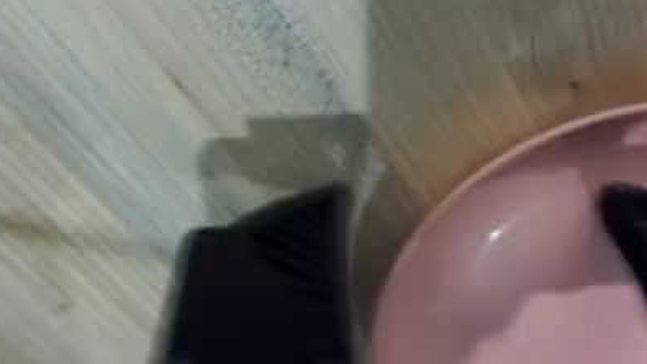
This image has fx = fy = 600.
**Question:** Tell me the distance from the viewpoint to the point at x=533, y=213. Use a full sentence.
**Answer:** In this image, the depth of the point at x=533, y=213 is roughly 20.6 cm.

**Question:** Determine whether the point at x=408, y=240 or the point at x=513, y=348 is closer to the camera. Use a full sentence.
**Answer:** Between the point at x=513, y=348 and the point at x=408, y=240, the nearer to the camera turns out to be the point at x=408, y=240.

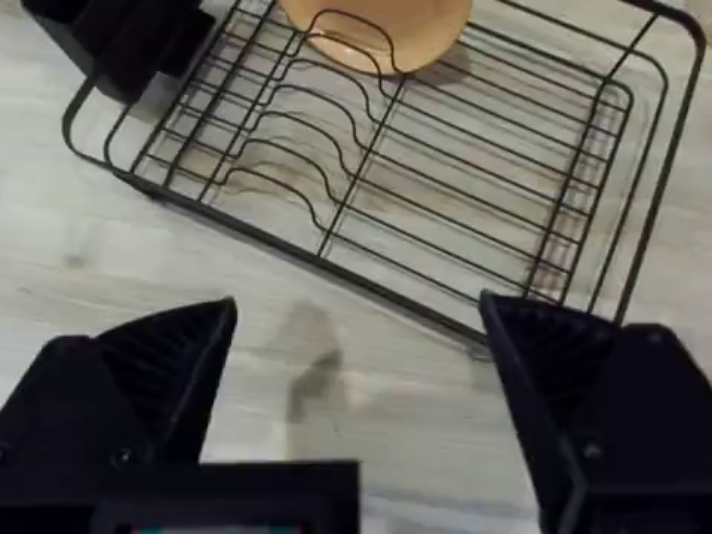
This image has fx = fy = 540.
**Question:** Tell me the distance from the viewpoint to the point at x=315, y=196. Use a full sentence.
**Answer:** In this image, the depth of the point at x=315, y=196 is roughly 46.2 cm.

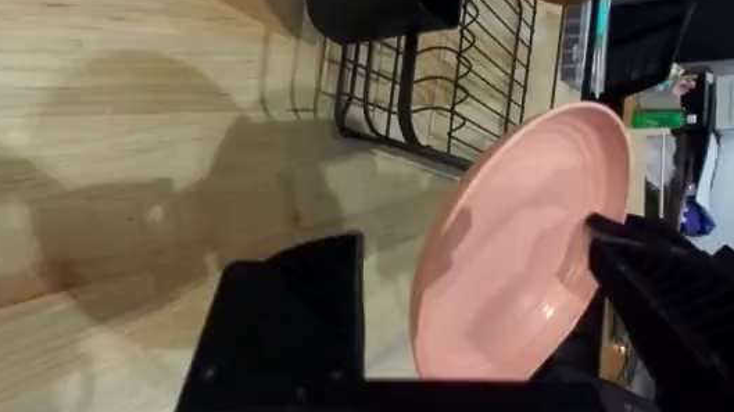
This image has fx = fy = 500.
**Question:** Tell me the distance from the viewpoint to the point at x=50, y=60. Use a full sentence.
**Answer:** In this image, the depth of the point at x=50, y=60 is roughly 25.1 cm.

